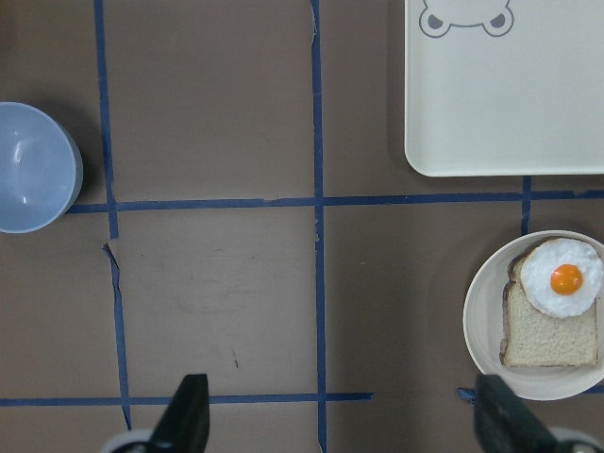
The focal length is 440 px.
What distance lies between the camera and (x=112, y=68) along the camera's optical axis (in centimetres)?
49.1

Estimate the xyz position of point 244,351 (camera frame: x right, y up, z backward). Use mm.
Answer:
(-72, -148, -525)

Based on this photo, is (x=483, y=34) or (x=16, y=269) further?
(x=16, y=269)

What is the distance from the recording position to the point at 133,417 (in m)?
0.535

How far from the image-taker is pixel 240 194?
1.660 ft

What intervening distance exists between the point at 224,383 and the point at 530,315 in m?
0.368

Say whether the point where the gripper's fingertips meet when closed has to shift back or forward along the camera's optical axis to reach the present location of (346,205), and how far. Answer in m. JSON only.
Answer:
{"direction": "forward", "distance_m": 0.347}

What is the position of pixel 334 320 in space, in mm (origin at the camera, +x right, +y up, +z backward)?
(36, -110, -521)

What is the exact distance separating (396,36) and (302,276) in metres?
0.292

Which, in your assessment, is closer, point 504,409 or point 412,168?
point 504,409

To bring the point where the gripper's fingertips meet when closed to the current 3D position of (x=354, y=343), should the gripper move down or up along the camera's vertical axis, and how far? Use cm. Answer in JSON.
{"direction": "down", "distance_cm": 8.0}

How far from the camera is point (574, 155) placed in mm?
497

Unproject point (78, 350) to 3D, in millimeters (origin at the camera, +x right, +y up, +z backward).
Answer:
(-272, -147, -526)

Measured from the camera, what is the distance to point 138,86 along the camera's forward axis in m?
0.494

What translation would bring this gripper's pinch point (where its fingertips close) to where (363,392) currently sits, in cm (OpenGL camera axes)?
(5.9, -14.1, -37.0)

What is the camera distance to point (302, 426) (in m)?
0.535

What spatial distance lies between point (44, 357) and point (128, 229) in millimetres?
189

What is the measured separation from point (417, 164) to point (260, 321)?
0.849 feet

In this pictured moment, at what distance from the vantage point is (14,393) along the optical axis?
53.2 centimetres

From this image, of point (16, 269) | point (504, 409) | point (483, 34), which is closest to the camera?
point (504, 409)

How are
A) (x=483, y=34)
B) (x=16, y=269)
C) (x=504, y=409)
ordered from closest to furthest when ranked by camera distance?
(x=504, y=409) → (x=483, y=34) → (x=16, y=269)

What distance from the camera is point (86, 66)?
0.491m

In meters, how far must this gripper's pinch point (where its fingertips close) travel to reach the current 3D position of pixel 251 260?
0.362

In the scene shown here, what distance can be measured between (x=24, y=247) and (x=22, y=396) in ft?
0.607

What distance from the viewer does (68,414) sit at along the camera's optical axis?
534 mm

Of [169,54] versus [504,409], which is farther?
[169,54]

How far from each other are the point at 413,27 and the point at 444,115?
102mm
